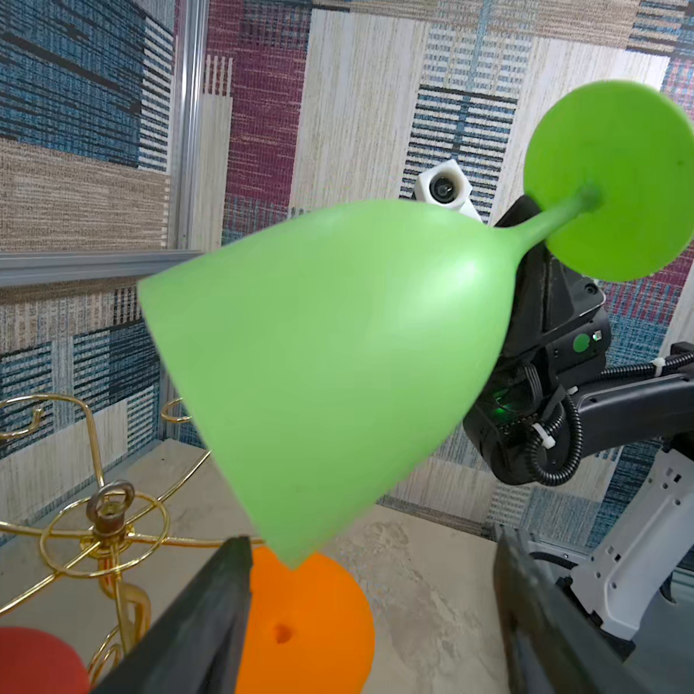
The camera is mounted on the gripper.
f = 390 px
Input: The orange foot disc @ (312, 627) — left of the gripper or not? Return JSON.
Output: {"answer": true}
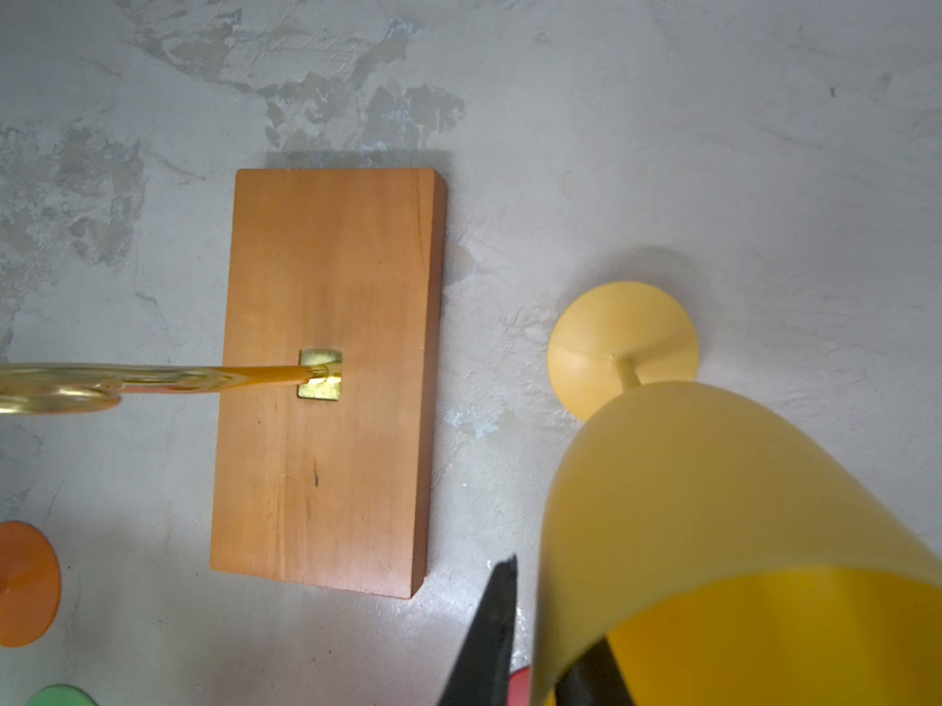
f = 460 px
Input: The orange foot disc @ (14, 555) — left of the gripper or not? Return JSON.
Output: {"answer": true}
